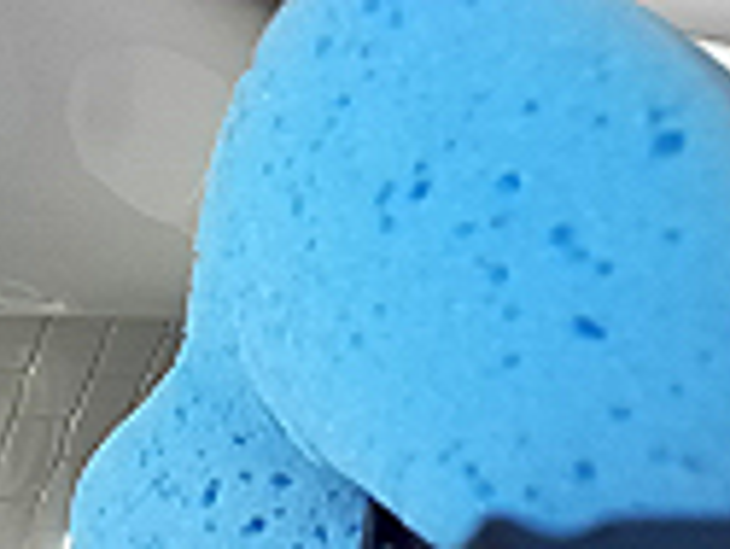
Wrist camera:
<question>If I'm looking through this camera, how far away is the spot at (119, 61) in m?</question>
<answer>0.458 m.</answer>
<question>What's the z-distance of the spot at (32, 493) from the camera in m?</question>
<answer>0.755 m.</answer>
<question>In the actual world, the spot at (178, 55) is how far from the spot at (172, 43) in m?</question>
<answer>0.011 m.</answer>
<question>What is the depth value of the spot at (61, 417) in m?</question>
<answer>0.725 m.</answer>
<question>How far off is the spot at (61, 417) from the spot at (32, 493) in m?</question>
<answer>0.148 m.</answer>
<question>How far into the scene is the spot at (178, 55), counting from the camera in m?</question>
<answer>0.476 m.</answer>
